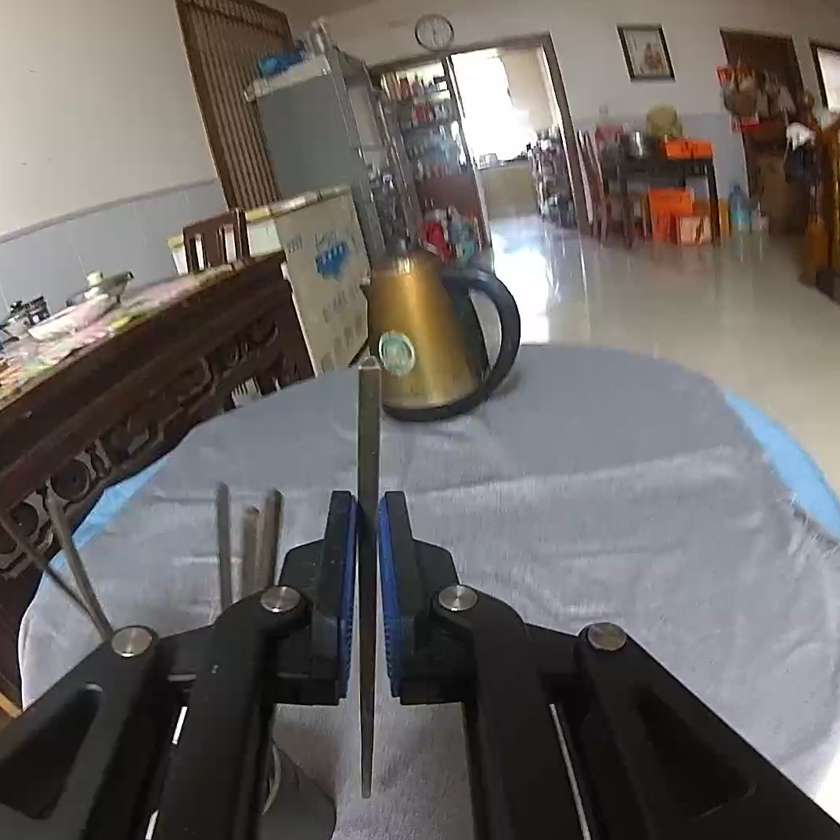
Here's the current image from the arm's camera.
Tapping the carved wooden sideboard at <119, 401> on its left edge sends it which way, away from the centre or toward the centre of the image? Toward the centre
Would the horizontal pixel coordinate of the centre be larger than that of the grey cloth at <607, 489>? No
